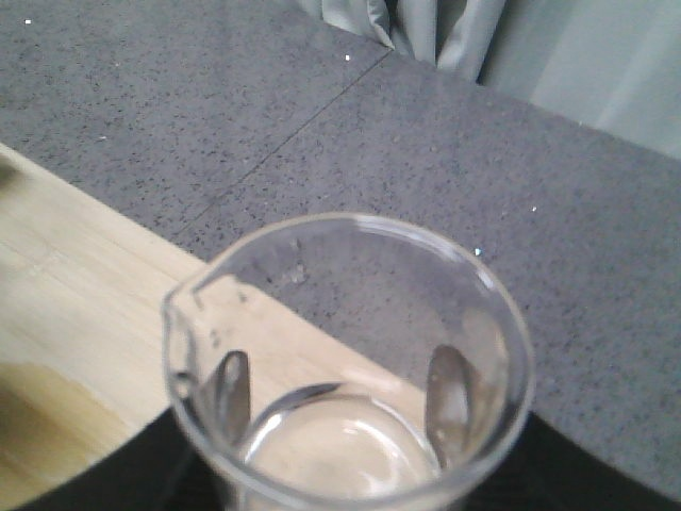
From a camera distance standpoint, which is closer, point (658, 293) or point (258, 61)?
point (658, 293)

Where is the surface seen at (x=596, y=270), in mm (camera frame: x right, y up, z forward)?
(159, -17, 332)

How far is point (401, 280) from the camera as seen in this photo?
126 millimetres

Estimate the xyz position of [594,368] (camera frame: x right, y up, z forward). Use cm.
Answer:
(13.3, -6.6, 27.9)

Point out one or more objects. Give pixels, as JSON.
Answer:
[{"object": "upright glass beaker", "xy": [347, 362]}]

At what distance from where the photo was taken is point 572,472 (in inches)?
2.75

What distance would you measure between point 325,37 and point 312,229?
0.425 meters

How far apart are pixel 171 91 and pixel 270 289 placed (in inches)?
12.09

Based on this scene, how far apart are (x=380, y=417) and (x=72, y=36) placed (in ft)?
1.484

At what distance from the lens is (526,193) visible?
37.7 cm

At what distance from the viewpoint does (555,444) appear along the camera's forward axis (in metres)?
0.078

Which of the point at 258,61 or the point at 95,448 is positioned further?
the point at 258,61

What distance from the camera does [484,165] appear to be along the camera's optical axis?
1.291 ft

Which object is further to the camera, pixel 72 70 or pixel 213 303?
pixel 72 70

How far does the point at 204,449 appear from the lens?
7.5 cm

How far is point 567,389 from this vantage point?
0.879ft

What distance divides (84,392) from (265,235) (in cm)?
14.0

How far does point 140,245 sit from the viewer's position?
0.267 meters
